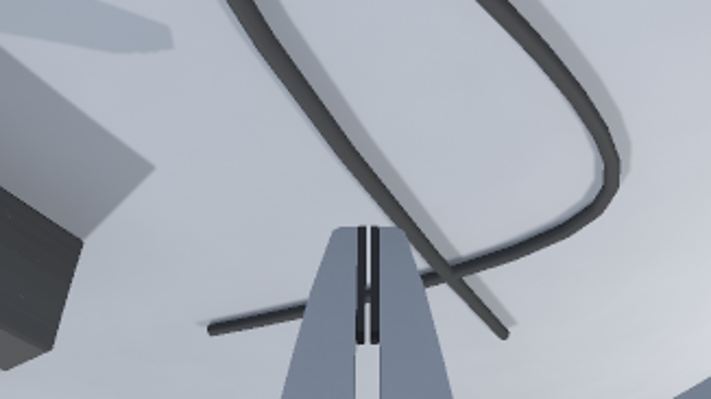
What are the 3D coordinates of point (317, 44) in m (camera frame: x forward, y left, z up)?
(0.139, 0.010, 0.039)

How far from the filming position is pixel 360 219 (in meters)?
0.19

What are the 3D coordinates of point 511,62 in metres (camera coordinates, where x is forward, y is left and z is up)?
(0.144, -0.042, 0.036)

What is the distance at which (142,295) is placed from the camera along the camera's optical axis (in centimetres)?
23.1

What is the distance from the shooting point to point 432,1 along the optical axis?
0.13 metres

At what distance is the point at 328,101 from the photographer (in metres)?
0.15

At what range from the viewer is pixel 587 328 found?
10.47 inches

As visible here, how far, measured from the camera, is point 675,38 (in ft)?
0.45

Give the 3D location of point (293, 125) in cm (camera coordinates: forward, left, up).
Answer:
(16.0, 1.8, 2.1)

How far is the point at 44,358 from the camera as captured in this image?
11.46 inches

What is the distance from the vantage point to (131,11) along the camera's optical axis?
0.13 m

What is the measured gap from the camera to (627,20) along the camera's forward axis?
0.13 meters
